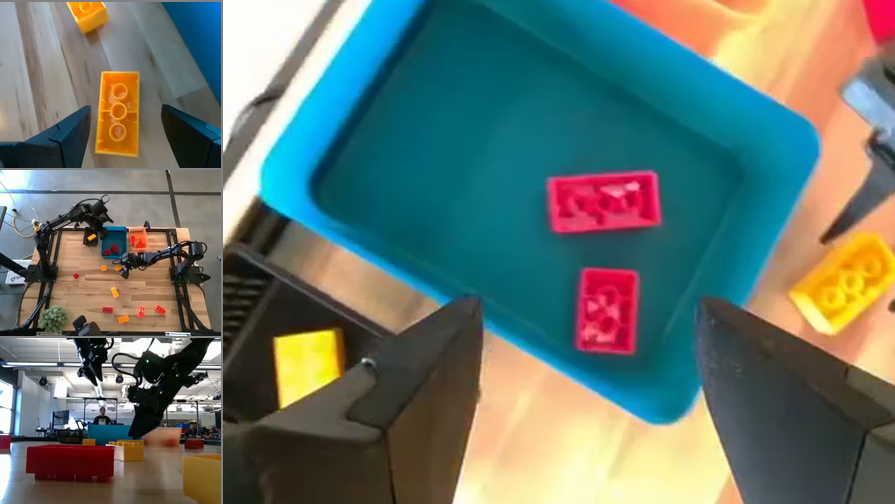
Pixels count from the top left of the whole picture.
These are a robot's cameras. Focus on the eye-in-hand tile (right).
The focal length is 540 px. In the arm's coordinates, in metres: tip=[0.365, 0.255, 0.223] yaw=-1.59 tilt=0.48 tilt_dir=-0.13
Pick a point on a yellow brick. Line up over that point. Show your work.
Yellow brick: at (310, 366)
Spot straight below the gripper: (543, 305)
Gap right in the picture: about -0.134 m
Gap up in the picture: about -0.035 m
Picture right, in the arm's axes = (cos(yaw), sin(yaw)) = (cos(-1.59), sin(-1.59)) = (-0.019, -1.000)
Picture up, in the arm's axes = (-sin(yaw), cos(yaw)) = (1.000, -0.019)
Move = gap right * picture right + gap up * picture up = -0.134 * (-0.019, -1.000) + (-0.035) * (1.000, -0.019) = (-0.032, 0.135) m
Goal = tip + move = (0.365, 0.255) + (-0.032, 0.135) = (0.333, 0.390) m
Length of the move = sqrt((-0.032)^2 + 0.135^2) = 0.139 m
Lined up already (within 0.02 m)? 0.139 >= 0.02, so no
